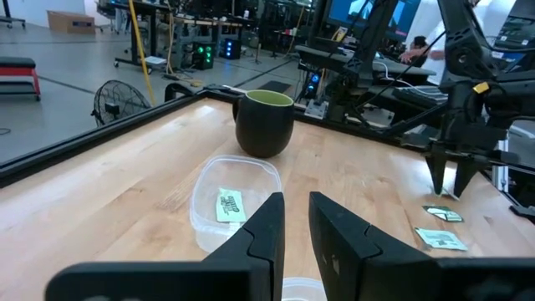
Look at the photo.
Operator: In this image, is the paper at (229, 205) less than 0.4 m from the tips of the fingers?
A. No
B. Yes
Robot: B
